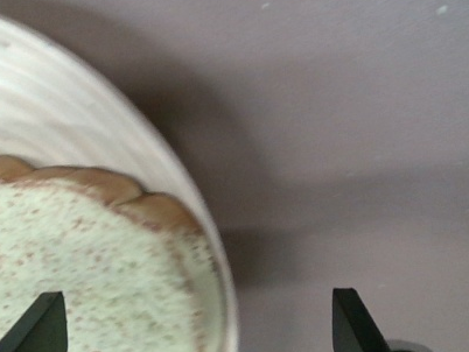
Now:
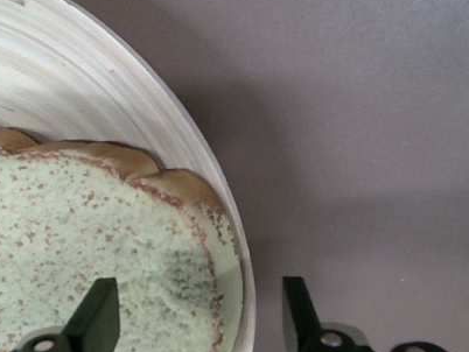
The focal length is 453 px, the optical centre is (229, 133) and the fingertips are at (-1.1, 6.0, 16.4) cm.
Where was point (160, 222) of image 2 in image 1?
[141, 244]
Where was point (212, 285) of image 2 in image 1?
[191, 301]
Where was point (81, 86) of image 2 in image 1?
[66, 117]
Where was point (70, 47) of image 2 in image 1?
[54, 83]
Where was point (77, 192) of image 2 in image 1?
[67, 217]
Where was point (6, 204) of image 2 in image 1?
[6, 227]
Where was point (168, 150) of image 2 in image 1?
[149, 175]
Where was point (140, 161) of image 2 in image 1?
[123, 187]
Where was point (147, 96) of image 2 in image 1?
[127, 127]
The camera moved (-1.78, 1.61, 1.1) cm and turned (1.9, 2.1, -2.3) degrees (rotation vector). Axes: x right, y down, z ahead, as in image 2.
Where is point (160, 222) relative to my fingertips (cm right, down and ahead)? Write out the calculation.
Same point in image 1: (141, 244)
Lens distortion: small
Corrected for the turn = (141, 244) rotated by (-1.9, -2.1, 2.3) degrees = (118, 257)
Disparity in x = 118 - 160 = -42 px
Pixels from centre = 118 - 229 = -111 px
Depth = (focal length * move right - pixels from centre * move ahead) / disparity = (453 * (-1.78) - (-111) * 1.1) / (-42) = (-806.34 - (-122.1)) / (-42) = -684.24 / (-42) = 16.3 cm
Right of the camera = (x - centre x) * depth / focal length = (160 - 229) * 16.3 / 453 = -2.5 cm
Down from the camera = (y - centre y) * depth / focal length = (222 - 133) * 16.3 / 453 = 3.2 cm
Offset = (right, down, depth) - fingertips = (-2.5, 3.2, 16.3) - (-1.1, 6.0, 16.4) = (-1.4, -2.8, -0.1) cm
Would the fingertips close on that exact spot? no
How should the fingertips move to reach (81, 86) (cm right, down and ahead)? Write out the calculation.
Same point in image 1: (66, 117)
Lens distortion: small
Corrected for the turn = (66, 117) rotated by (-1.9, -2.1, 2.3) degrees = (48, 125)
Disparity in y = 125 - 86 = 39 px
Pixels from centre = 125 - 133 = -8 px
Depth = (focal length * move down - pixels from centre * move ahead) / disparity = (453 * 1.61 - (-8) * 1.1) / 39 = (729.33 - (-8.8)) / 39 = 738.13 / 39 = 18.9 cm
Right of the camera = (x - centre x) * depth / focal length = (81 - 229) * 18.9 / 453 = -6.2 cm
Down from the camera = (y - centre y) * depth / focal length = (86 - 133) * 18.9 / 453 = -2.0 cm
Offset = (right, down, depth) - fingertips = (-6.2, -2.0, 18.9) - (-1.1, 6.0, 16.4) = (-5.1, -8.0, 2.5) cm
Would the fingertips close on that exact spot? no
